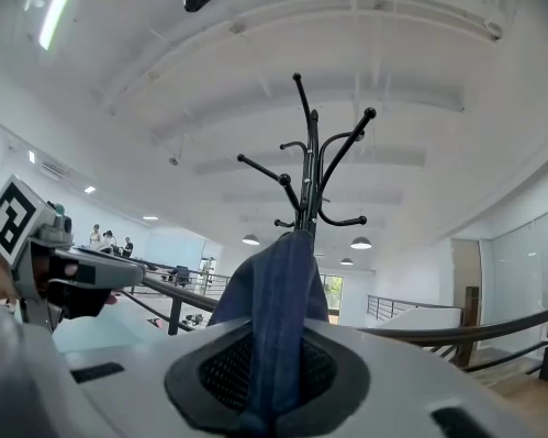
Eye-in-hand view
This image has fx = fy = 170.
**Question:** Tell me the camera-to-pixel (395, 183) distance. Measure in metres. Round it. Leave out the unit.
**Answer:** 3.4

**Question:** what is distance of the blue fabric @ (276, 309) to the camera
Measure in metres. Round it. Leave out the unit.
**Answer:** 0.1

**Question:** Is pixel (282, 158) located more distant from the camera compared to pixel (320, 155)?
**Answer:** yes

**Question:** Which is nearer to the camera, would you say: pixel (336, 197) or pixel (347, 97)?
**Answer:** pixel (347, 97)

